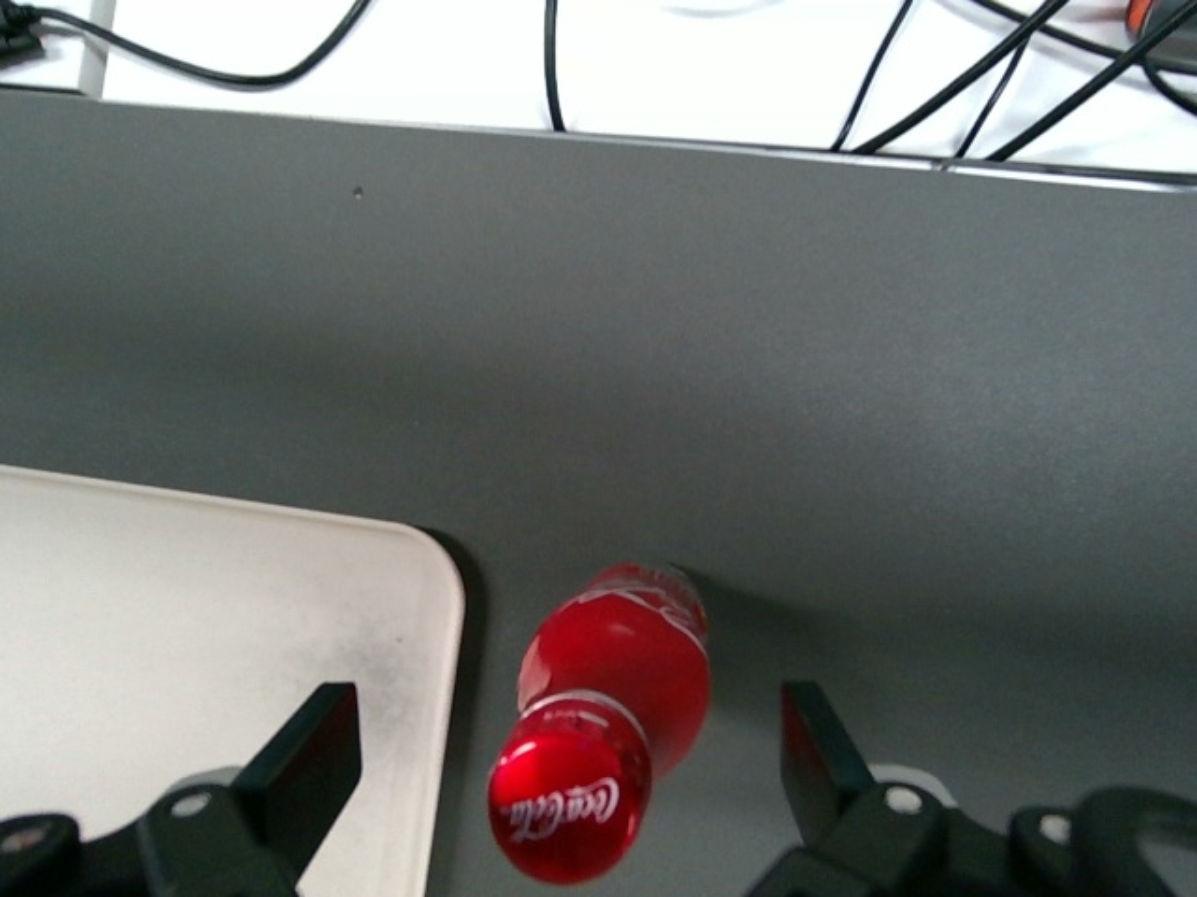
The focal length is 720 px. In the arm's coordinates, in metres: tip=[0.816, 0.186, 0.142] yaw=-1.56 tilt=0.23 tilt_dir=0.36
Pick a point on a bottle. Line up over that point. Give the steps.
Bottle: pixel (562, 744)
Spot straight below the gripper: (561, 696)
Error right in the image ≈ 0.005 m
Error up in the image ≈ 0.001 m
Image right, in the arm's axes = (cos(yaw), sin(yaw)) = (cos(-1.56), sin(-1.56)) = (0.011, -1.000)
Image up, in the arm's axes = (-sin(yaw), cos(yaw)) = (1.000, 0.011)
Move = error right · image right + error up · image up = 0.005 · (0.011, -1.000) + 0.001 · (1.000, 0.011) = (0.001, -0.005) m
Target = tip + move = (0.816, 0.186) + (0.001, -0.005) = (0.817, 0.181) m
Length of the move = √(0.001² + (-0.005)²) = 0.005 m
Lined up already (within 0.02 m)? 0.005 < 0.02, so yes
